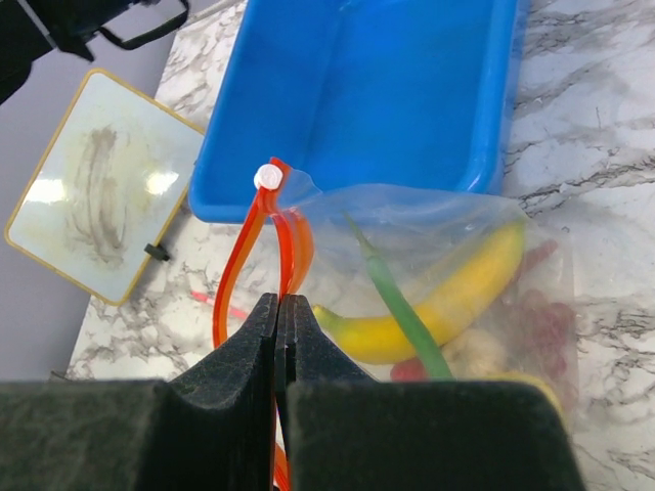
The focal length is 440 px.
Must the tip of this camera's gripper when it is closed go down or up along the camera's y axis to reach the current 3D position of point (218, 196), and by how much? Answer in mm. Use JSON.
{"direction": "up", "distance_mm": 71}

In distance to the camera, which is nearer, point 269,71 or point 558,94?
point 558,94

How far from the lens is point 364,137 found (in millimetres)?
509

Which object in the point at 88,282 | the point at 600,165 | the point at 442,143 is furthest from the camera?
the point at 88,282

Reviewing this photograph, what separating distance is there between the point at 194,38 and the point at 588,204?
75.9 cm

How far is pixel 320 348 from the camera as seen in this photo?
9.5 cm

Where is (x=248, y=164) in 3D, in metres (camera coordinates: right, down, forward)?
(-0.090, -0.092, 0.498)

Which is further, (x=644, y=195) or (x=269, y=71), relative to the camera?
(x=269, y=71)

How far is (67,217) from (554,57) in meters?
0.649

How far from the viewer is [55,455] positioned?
29 millimetres

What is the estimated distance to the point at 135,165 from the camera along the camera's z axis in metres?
0.635

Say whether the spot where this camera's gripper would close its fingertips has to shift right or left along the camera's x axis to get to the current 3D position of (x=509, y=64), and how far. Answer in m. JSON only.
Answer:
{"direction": "right", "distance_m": 0.135}

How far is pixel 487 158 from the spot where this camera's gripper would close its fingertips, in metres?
0.191

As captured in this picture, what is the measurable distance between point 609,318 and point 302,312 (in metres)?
0.295

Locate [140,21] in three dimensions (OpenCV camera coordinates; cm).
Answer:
(-14.0, -16.8, 32.4)

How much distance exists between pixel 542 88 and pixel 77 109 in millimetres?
600

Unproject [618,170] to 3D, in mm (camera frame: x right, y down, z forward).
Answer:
(226, -58, 354)

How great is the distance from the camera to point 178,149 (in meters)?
0.635

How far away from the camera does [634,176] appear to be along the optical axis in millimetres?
347

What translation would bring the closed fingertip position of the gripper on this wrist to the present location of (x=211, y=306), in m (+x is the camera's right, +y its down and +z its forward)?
(-0.137, 0.060, 0.424)

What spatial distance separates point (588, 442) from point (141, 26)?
44.0 centimetres

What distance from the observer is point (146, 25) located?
1.132 ft

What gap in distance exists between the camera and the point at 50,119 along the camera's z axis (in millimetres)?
746

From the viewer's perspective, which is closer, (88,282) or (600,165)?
(600,165)

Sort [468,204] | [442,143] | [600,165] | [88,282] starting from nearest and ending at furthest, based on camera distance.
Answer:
[468,204]
[600,165]
[442,143]
[88,282]

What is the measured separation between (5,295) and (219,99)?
527 mm

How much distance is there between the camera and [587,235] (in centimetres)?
35.2
